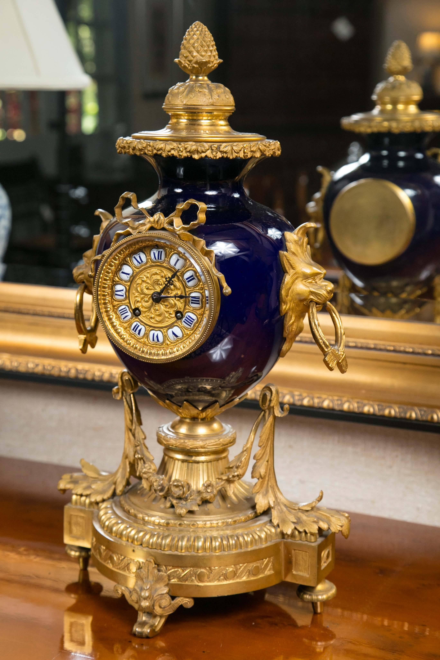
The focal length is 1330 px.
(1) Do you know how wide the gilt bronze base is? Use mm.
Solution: The span of the gilt bronze base from edge to edge is 236 mm.
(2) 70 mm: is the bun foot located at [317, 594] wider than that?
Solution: Nope.
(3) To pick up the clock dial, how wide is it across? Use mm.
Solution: The width across the clock dial works out to 99 mm.
